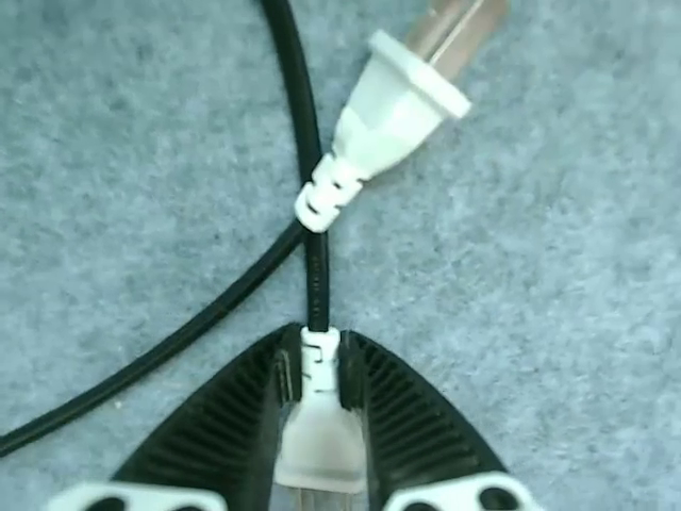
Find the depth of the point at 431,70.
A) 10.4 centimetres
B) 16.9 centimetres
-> A) 10.4 centimetres
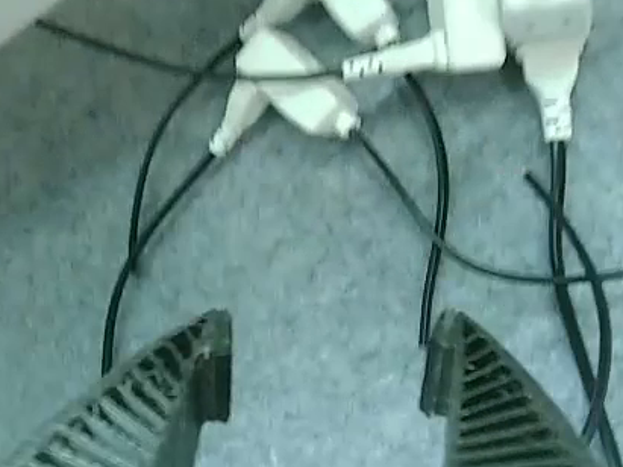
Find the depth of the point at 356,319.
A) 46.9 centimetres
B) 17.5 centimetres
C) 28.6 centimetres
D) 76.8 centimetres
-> C) 28.6 centimetres
